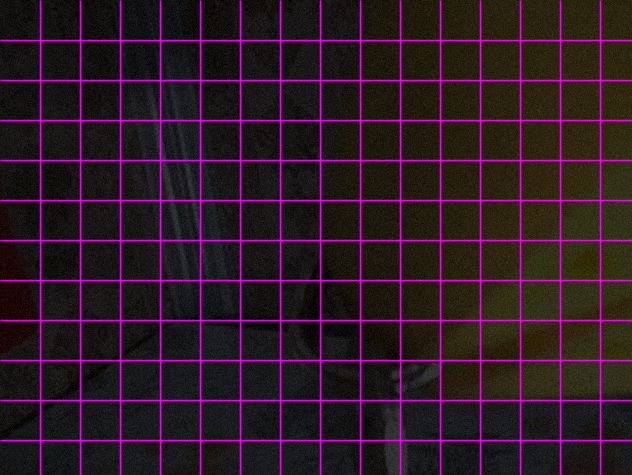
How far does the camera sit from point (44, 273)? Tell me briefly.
Looks like 66 cm.
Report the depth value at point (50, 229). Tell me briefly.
I'd say 67 cm.
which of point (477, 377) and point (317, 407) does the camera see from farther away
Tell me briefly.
That's point (317, 407).
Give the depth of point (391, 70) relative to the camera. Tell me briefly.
About 6 cm from the camera.
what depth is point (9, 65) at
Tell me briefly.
It's about 63 cm away.
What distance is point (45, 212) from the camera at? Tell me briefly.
The camera is 67 cm from point (45, 212).
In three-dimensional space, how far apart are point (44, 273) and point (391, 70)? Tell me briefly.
Roughly 65 cm in a straight line.
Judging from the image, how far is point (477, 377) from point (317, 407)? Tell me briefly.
roughly 54 cm
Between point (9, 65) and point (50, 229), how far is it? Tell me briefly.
The distance is about 13 cm.
